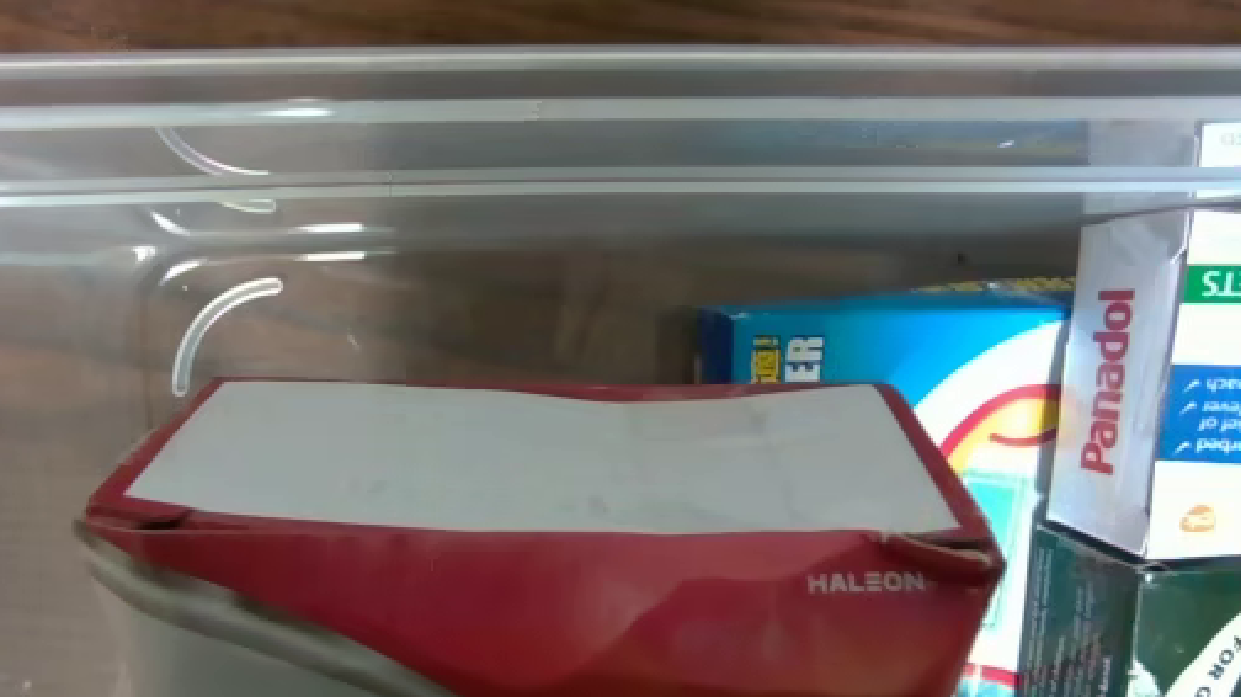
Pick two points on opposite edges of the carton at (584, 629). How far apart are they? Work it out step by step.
Physical size: about 6.3 cm
Edge pixels: (121, 629), (973, 629)
Apparent size = 973 - 121 = 852 px
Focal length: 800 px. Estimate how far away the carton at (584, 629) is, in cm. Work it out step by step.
Distance = focal length * physical size / apparent size = 800 * 6.3 / 852 = 5.9 cm
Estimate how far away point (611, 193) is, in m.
0.16
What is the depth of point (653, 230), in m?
0.16
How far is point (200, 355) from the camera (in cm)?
16.1
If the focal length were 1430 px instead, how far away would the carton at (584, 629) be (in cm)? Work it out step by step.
Distance = focal length * physical size / apparent size = 1430 * 6.3 / 852 = 10.6 cm
